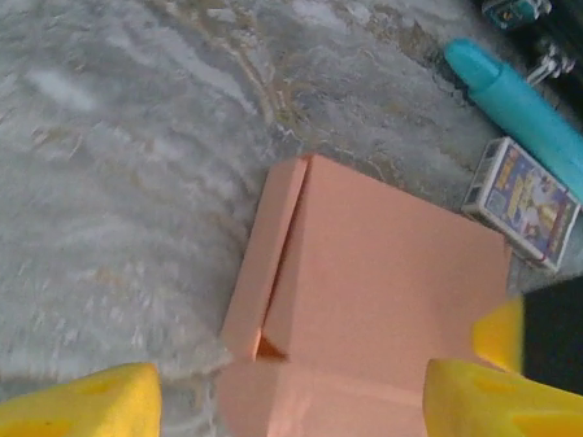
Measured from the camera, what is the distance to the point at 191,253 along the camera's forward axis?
270mm

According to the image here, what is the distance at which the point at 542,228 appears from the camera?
36.5 cm

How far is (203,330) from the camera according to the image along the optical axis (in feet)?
0.892

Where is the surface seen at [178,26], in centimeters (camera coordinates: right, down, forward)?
(-6.1, -10.4, 26.9)

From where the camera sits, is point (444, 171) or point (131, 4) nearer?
point (131, 4)

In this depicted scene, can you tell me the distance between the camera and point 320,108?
1.008 ft

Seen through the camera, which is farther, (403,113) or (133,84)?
(403,113)

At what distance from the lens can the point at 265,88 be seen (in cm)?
29.1

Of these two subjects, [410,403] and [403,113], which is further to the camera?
[403,113]

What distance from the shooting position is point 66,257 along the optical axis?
0.242 metres

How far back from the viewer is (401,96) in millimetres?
336

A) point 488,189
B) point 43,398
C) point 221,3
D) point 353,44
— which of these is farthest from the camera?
point 488,189

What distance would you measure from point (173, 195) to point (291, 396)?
0.118m

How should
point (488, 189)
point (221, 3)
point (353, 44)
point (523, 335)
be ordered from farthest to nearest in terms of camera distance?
point (488, 189) → point (353, 44) → point (221, 3) → point (523, 335)

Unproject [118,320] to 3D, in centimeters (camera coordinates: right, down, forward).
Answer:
(-8.6, 5.1, 25.3)

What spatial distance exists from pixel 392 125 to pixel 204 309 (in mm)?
168

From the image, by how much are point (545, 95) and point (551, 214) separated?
9.8cm

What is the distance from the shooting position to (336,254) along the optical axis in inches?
9.62

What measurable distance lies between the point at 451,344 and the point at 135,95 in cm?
20.7

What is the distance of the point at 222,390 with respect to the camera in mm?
250

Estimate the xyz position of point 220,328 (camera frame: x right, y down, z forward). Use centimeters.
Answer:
(-3.9, 5.9, 27.6)

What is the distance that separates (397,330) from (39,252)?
175 millimetres

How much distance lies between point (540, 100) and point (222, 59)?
0.222m
